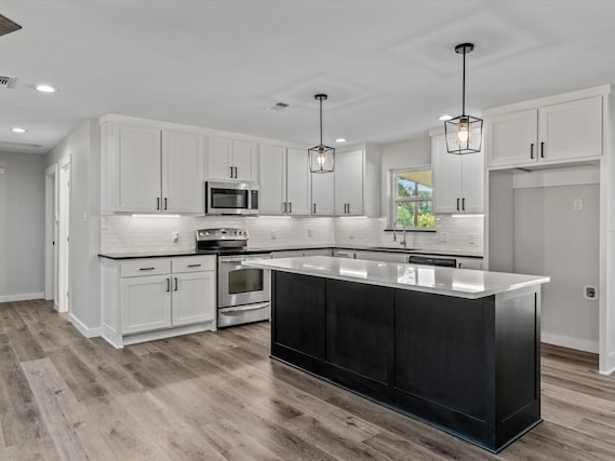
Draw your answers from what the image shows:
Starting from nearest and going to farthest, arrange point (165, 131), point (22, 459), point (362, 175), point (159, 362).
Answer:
1. point (22, 459)
2. point (159, 362)
3. point (165, 131)
4. point (362, 175)

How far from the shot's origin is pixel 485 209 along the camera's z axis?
446cm

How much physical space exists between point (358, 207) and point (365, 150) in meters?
0.84

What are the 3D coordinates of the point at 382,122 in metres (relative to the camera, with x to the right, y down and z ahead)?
(0.87, -1.26, 5.08)

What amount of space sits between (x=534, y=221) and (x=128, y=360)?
172 inches

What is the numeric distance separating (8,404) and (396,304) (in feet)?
9.26

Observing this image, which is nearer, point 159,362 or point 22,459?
point 22,459

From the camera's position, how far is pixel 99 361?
4.01 m

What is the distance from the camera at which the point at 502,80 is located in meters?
3.59

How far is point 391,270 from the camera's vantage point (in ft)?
10.6

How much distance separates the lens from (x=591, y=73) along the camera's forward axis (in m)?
3.45

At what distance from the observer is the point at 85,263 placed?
16.1 feet

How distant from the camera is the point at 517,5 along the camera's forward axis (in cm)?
240

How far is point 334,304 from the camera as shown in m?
3.40

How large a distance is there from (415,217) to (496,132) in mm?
2004

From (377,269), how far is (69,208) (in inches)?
169

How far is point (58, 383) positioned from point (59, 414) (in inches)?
25.0

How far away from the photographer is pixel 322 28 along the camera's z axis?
8.75 feet

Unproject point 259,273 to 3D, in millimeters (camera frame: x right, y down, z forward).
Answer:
(-613, 556, 5574)

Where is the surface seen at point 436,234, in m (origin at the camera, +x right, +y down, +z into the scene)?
(1.72, 0.06, 5.83)

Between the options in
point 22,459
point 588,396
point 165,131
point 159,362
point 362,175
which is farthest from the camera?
point 362,175

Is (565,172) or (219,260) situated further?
(219,260)

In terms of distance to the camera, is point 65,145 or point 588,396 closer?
point 588,396
